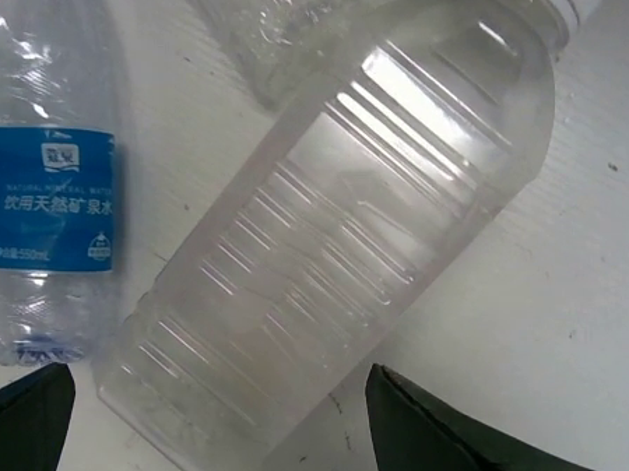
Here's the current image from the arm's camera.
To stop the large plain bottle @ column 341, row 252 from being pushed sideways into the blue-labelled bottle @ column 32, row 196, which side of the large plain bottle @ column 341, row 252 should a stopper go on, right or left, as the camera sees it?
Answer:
left
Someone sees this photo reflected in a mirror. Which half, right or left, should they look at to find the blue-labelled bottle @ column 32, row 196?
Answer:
right
